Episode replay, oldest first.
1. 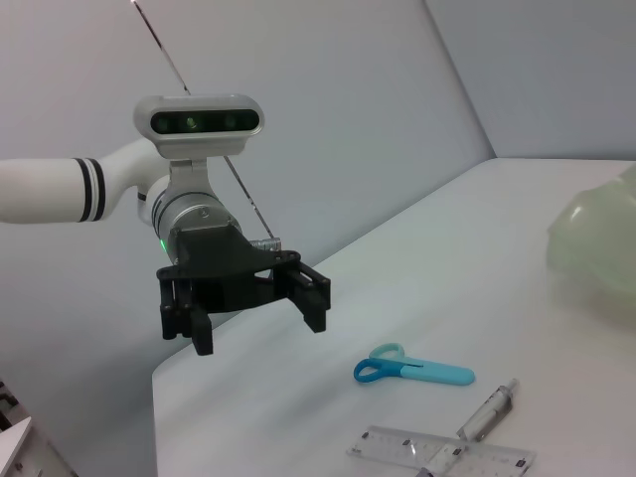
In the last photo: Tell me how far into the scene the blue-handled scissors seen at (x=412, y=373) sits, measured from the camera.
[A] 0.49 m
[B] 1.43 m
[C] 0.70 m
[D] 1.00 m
[A] 0.49 m
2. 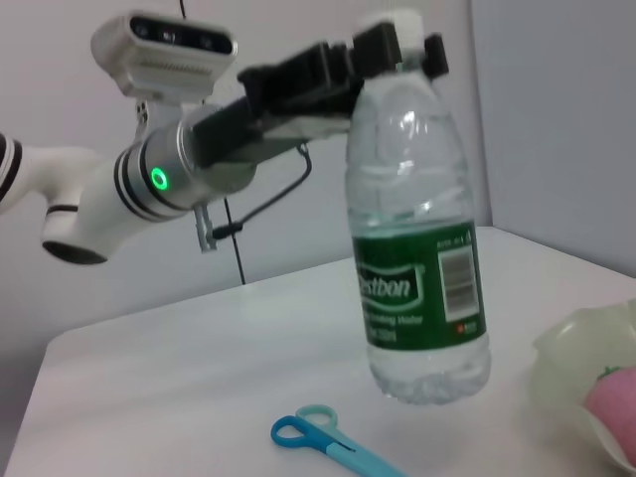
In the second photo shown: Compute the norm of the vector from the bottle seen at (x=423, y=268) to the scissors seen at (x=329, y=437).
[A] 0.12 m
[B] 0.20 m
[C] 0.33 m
[B] 0.20 m
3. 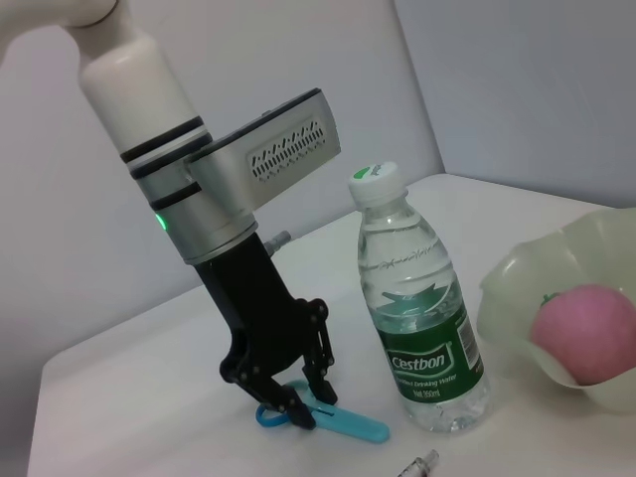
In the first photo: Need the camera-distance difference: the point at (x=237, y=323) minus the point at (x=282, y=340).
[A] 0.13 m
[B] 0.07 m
[A] 0.13 m
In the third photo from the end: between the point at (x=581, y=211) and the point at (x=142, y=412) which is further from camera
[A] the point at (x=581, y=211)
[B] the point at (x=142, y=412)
[B] the point at (x=142, y=412)
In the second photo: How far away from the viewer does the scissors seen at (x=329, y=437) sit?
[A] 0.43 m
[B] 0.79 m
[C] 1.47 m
[A] 0.43 m
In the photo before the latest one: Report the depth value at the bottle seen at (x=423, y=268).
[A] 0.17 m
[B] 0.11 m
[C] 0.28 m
[C] 0.28 m
